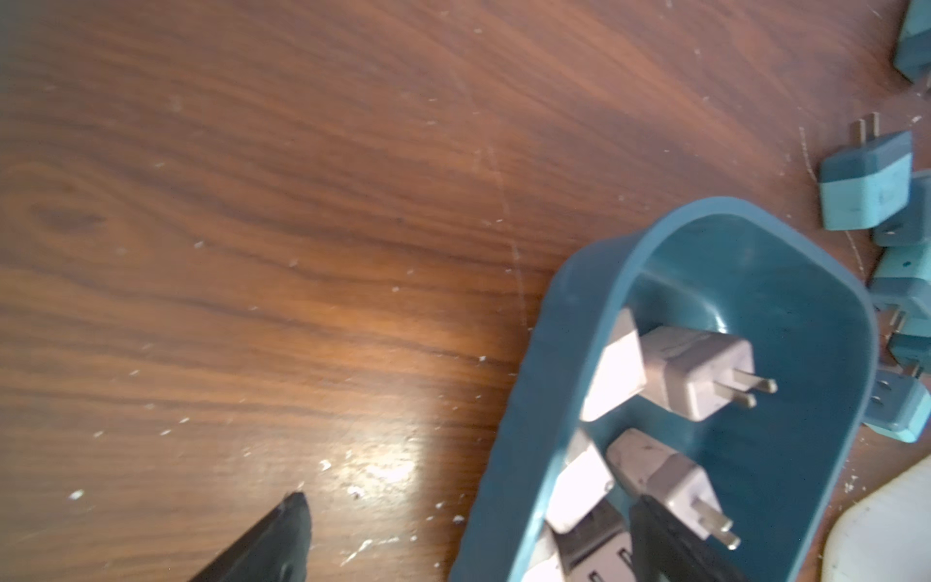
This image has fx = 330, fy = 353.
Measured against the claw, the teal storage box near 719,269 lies right.
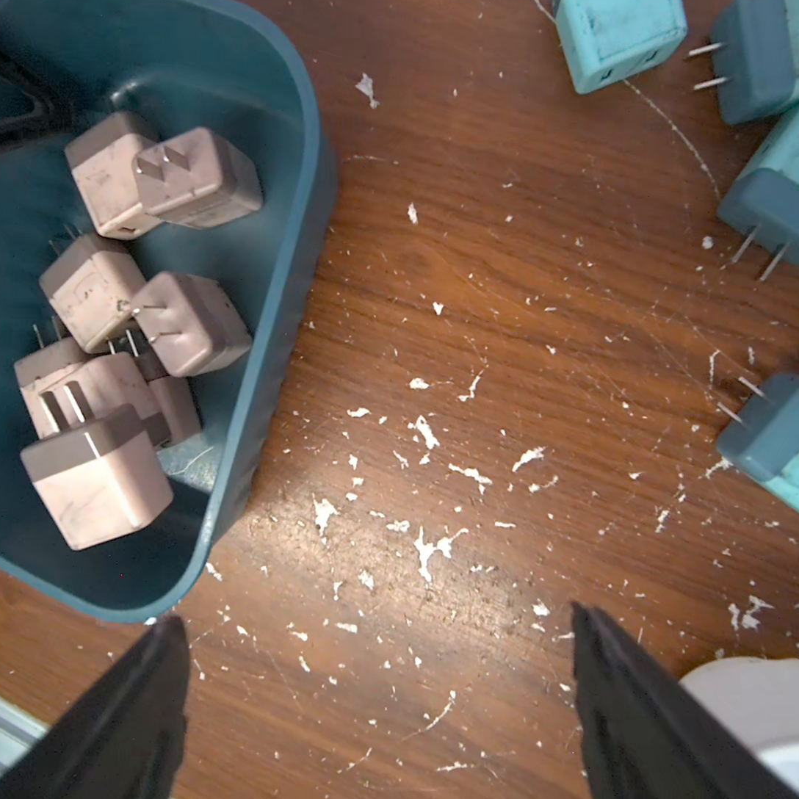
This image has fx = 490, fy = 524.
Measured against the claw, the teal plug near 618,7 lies right.
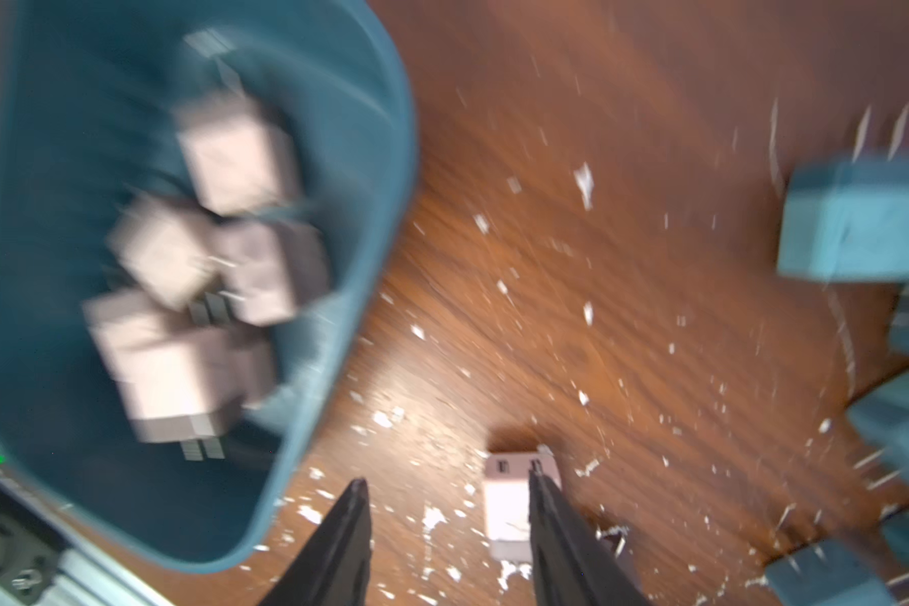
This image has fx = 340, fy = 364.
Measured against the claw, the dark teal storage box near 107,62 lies left.
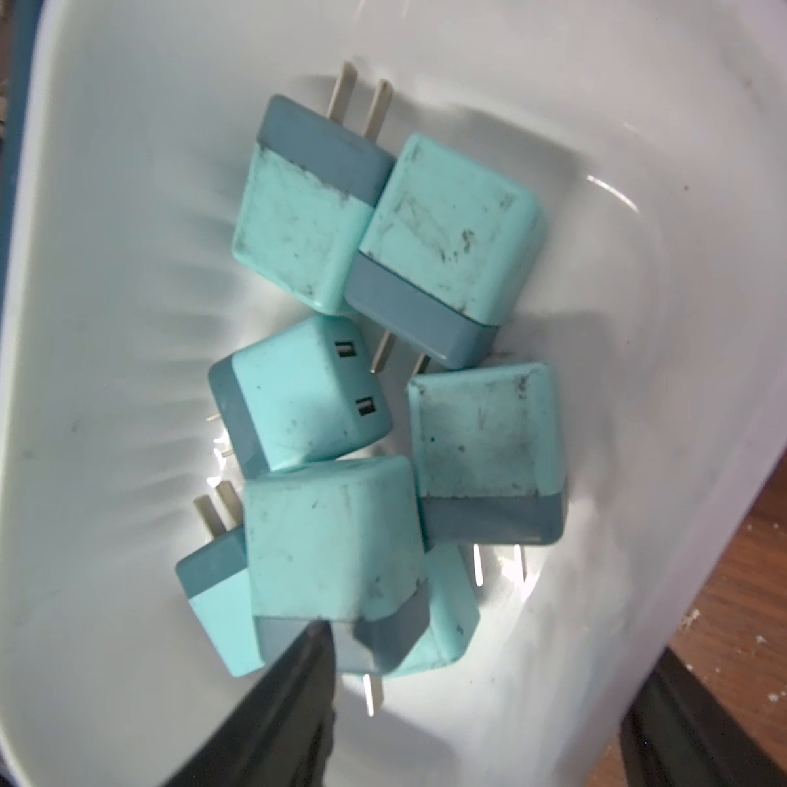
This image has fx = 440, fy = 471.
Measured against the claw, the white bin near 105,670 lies left.
